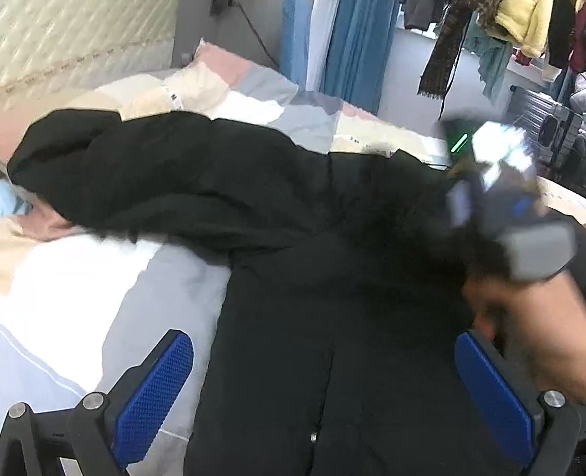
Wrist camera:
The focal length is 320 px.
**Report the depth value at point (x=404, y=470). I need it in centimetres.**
14.5 cm

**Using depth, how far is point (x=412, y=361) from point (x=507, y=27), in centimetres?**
135.2 cm

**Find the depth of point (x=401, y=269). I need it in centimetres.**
30.2 cm

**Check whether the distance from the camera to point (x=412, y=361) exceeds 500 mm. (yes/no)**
No

